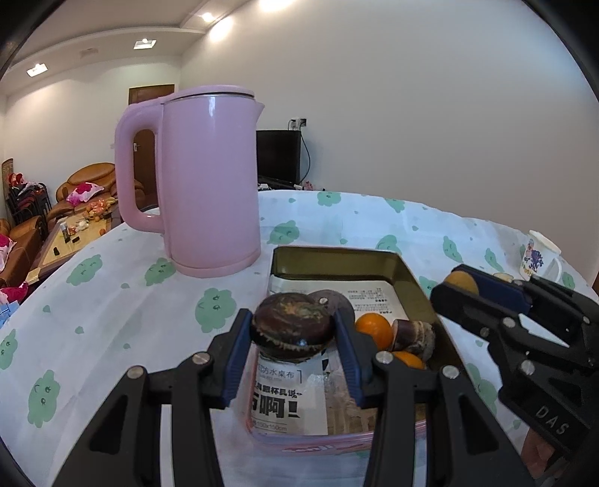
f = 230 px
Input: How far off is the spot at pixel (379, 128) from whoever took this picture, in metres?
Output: about 1.251 m
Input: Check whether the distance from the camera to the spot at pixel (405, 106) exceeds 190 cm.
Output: nope
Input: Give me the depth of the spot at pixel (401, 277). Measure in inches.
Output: about 9.5 in
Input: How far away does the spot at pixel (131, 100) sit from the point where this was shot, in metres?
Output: about 2.443 m
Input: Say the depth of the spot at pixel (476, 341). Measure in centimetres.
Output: about 18.5 cm
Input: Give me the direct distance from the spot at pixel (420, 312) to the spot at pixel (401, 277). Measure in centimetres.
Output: about 5.7 cm
